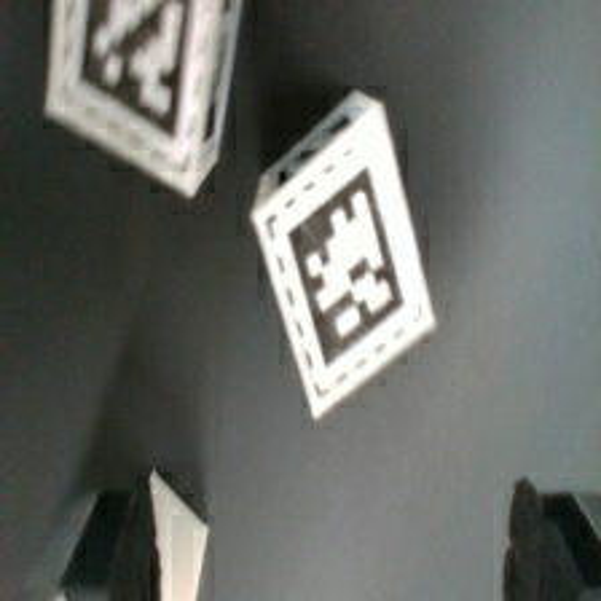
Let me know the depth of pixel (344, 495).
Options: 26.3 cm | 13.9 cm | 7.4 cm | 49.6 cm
13.9 cm
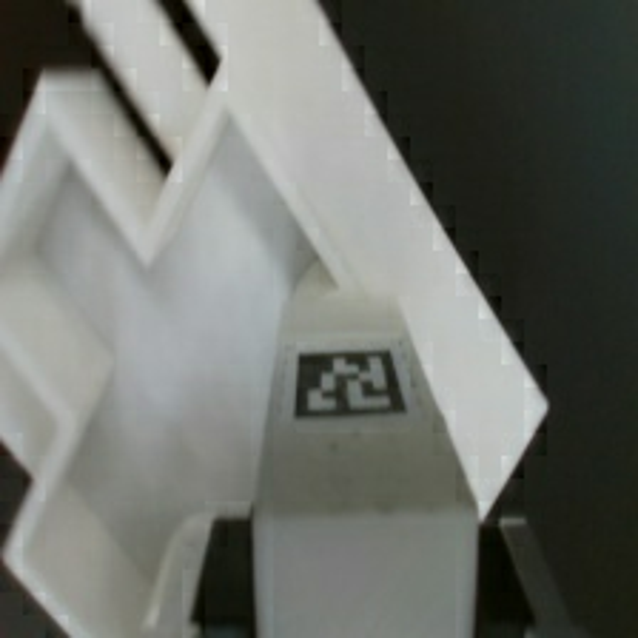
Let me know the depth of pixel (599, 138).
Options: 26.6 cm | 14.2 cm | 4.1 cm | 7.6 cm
14.2 cm
